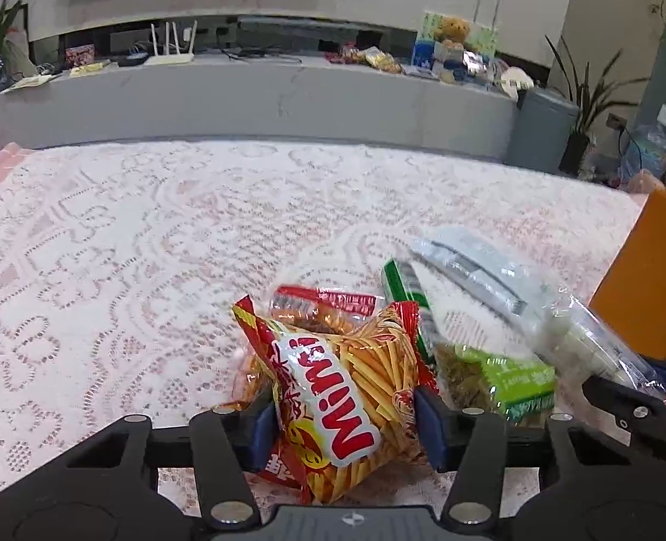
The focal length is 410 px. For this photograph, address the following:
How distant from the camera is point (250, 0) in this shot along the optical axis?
138.2 centimetres

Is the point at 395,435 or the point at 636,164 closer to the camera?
the point at 395,435

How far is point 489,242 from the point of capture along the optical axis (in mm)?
329

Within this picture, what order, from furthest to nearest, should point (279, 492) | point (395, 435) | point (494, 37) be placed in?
point (494, 37) → point (279, 492) → point (395, 435)

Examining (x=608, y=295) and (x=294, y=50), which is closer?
(x=608, y=295)

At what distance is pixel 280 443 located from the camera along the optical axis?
0.413 feet

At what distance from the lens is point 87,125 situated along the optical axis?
53.91 inches

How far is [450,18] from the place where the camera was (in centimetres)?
146.2

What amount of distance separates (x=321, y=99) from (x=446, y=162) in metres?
1.142

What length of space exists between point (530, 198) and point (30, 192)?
0.546 metres

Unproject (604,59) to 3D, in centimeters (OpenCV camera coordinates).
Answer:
(139.3, -114.5, 157.3)

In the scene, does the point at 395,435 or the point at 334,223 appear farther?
the point at 334,223

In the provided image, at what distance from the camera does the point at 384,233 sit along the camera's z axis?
32.2 cm

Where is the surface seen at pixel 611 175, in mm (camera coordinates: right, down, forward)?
(1546, -565, 1850)

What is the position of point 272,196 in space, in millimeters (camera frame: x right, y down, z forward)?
(-53, -65, 350)

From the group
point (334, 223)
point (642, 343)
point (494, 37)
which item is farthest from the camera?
point (494, 37)

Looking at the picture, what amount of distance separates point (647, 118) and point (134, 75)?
2653mm

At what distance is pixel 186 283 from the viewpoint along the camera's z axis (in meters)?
0.253

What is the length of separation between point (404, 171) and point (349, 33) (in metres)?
1.461

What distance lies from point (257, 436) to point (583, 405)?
0.192 meters

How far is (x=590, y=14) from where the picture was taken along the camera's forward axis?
1428 mm

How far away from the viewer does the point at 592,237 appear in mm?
376

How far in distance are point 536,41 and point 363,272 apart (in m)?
1.925
